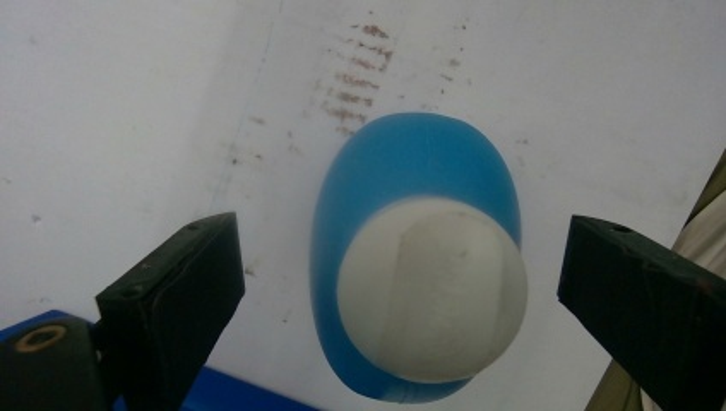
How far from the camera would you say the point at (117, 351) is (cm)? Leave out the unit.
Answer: 6.2
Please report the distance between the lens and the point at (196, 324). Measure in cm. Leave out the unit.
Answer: 7.6
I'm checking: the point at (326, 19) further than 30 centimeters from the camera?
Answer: no
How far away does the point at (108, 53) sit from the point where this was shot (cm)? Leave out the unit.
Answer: 24.5
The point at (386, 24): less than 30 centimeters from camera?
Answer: yes
